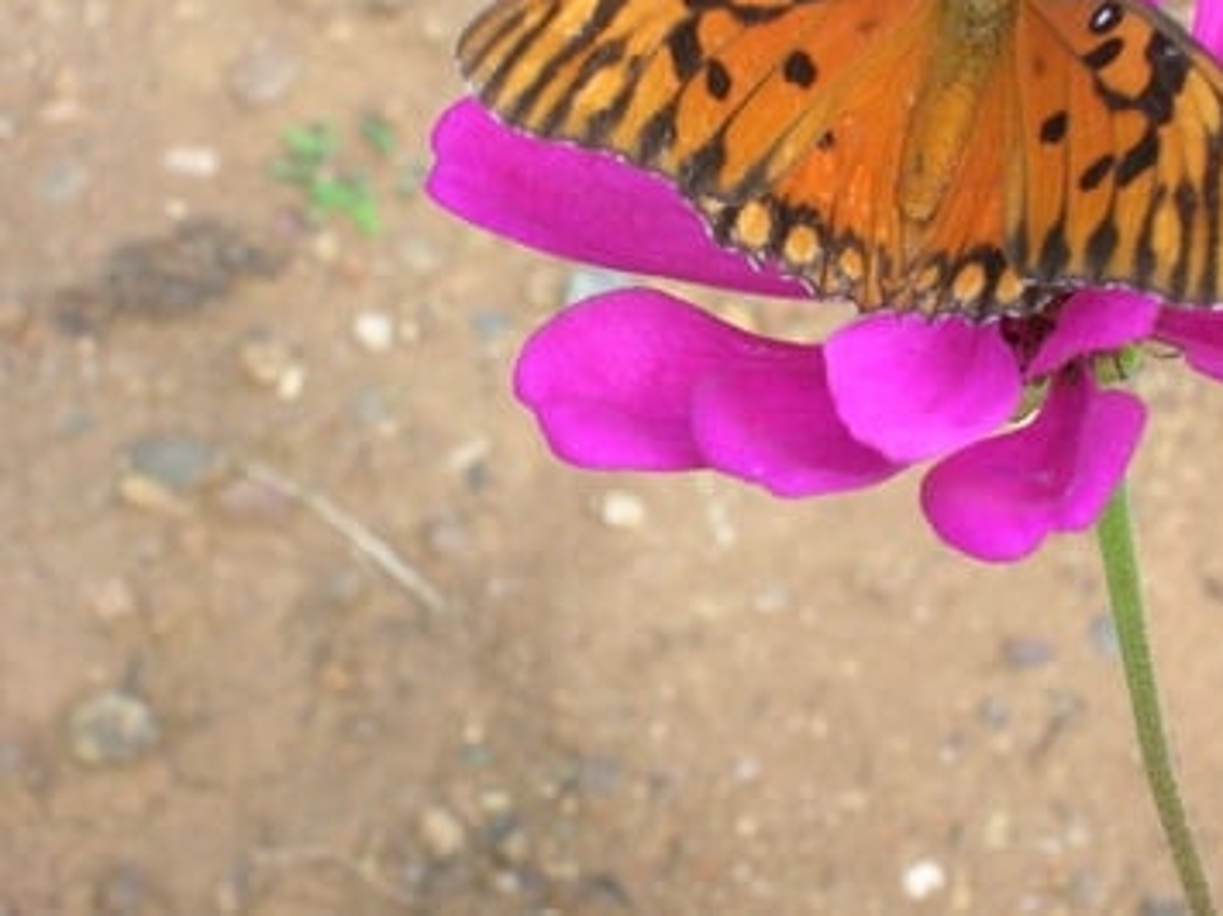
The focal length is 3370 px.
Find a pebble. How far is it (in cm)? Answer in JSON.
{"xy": [111, 728], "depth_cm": 45.5}
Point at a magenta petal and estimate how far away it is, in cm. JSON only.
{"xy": [577, 204], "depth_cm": 29.8}
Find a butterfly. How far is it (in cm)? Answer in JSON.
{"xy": [900, 111], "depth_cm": 28.5}
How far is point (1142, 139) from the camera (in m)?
0.26
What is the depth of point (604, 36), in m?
0.27
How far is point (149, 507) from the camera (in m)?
0.47
